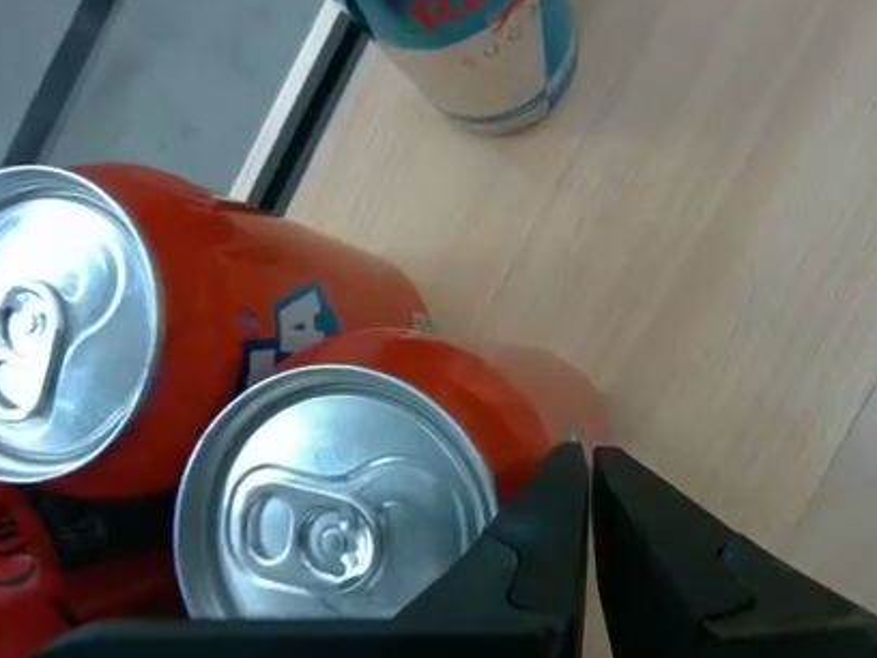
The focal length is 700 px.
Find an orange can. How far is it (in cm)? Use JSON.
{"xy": [110, 295], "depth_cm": 11.3}
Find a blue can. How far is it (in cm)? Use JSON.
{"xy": [467, 20], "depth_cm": 15.6}
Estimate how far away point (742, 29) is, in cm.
21.1
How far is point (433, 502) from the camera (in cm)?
9.9
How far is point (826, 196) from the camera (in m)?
0.205
